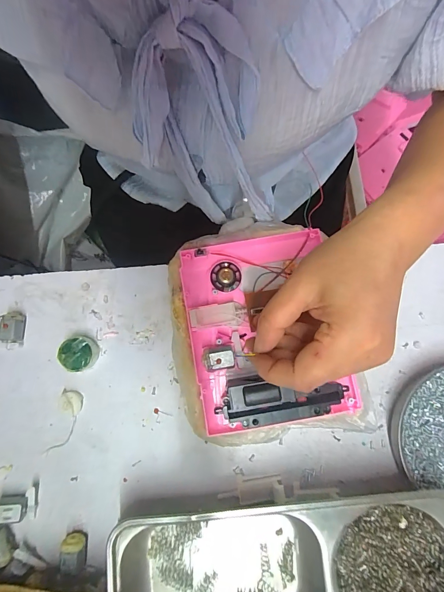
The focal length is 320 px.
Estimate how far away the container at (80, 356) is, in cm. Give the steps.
Opposite edges: (57, 353), (99, 353)
Actual size ~ 4.1 cm
Size in pixels = 99 - 57 = 42 px
Depth = focal length * actual size / size in pixels = 320 * 4.1 / 42 = 31.2 cm
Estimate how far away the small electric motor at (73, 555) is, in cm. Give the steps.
Opposite edges: (74, 531), (71, 574)
Actual size ~ 3.8 cm
Size in pixels = sqrt((74 - 71)**2 + (574 - 531)**2) = 43 px
Depth = focal length * actual size / size in pixels = 320 * 3.8 / 43 = 28.3 cm
